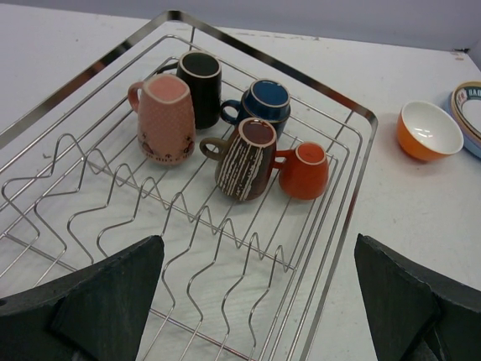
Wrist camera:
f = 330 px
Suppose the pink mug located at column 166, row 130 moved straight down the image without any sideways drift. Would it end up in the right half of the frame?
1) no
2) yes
1)

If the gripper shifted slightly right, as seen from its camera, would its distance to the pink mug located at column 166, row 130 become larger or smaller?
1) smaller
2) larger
2)

